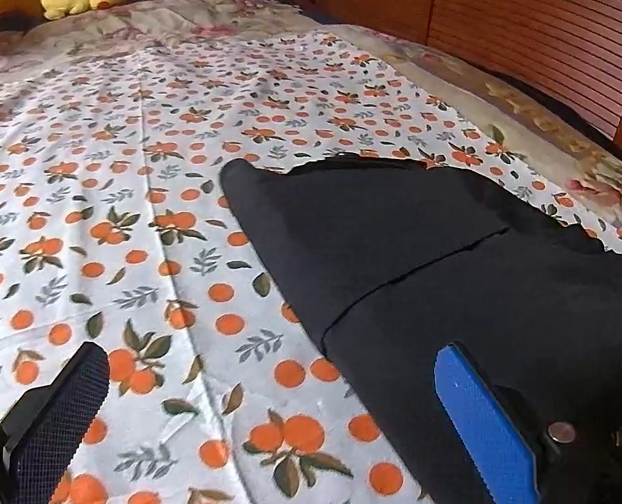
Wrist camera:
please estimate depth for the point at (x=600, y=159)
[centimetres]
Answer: 56.2 centimetres
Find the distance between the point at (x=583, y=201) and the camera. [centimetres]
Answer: 46.1 centimetres
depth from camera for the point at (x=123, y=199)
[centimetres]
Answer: 39.8 centimetres
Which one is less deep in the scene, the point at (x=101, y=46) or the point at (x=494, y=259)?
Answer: The point at (x=494, y=259)
